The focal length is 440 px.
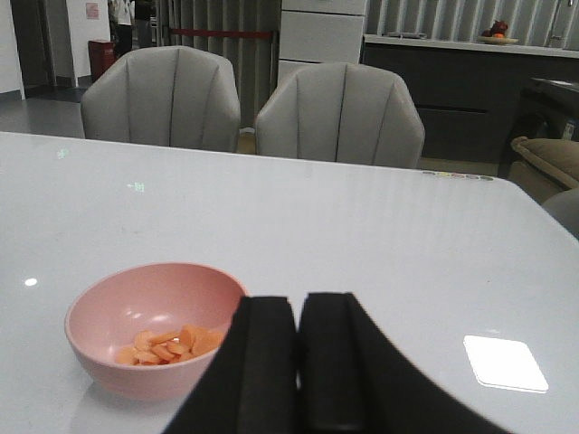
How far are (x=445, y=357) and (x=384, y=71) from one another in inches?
43.30

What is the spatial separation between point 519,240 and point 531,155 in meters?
1.05

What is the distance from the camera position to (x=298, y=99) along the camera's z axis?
133.3 cm

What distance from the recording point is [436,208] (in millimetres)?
738

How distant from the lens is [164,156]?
34.97 inches

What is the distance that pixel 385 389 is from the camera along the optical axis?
76 millimetres

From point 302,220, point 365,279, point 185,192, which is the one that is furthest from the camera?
point 185,192

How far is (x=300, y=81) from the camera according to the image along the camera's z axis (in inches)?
52.52

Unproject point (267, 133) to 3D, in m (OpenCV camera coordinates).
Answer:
(-0.056, -0.209, 1.273)

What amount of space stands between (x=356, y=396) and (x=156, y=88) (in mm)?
1448

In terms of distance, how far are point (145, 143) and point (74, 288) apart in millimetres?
1039

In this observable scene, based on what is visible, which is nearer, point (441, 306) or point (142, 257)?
point (441, 306)

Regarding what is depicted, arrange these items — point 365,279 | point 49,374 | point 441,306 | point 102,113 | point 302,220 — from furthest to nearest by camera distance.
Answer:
point 102,113 → point 302,220 → point 365,279 → point 441,306 → point 49,374

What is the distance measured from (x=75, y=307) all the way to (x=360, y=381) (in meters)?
0.32

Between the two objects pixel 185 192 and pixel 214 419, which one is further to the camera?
pixel 185 192

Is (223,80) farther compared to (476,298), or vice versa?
(223,80)

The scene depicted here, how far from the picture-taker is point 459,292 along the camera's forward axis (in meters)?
0.51

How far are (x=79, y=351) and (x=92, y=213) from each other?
366 millimetres

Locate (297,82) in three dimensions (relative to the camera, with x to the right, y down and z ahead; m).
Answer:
(0.031, -0.370, 1.333)

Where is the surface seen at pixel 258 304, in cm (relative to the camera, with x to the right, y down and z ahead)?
(-0.7, 2.4, 10.8)

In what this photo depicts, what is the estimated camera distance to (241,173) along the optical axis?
2.732 ft

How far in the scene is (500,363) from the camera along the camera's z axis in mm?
403

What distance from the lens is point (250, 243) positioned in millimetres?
576
